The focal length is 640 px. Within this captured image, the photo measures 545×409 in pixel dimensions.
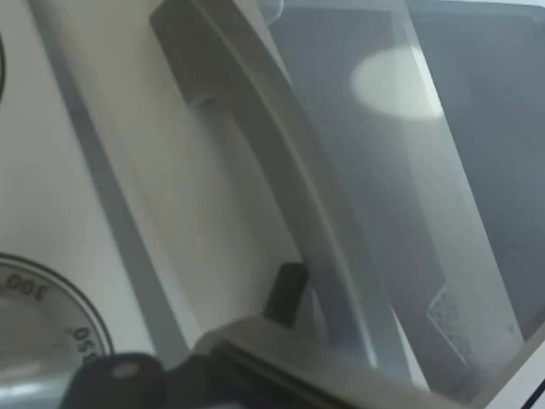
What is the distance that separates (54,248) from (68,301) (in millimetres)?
12

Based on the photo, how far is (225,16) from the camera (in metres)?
0.154

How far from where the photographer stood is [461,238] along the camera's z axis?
24.5 centimetres

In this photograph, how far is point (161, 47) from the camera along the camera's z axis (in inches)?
6.90

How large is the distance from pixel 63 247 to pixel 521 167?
0.202 metres

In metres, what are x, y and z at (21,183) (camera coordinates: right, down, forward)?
(-0.056, -0.005, 0.155)

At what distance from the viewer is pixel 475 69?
0.906 ft

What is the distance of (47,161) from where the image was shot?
0.521 feet

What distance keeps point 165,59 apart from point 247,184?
0.040 metres

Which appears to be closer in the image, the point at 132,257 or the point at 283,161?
the point at 283,161

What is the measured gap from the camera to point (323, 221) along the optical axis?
0.423ft

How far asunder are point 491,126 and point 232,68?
0.537ft

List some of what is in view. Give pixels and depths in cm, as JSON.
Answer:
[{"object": "handle", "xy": [288, 161], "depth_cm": 13.5}]

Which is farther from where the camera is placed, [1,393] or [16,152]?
[16,152]

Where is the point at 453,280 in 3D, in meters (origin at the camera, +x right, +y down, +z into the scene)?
(0.068, 0.029, 0.236)

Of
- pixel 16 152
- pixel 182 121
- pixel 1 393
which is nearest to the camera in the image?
pixel 1 393

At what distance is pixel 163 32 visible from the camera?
0.565 ft

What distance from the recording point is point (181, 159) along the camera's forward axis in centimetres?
17.5
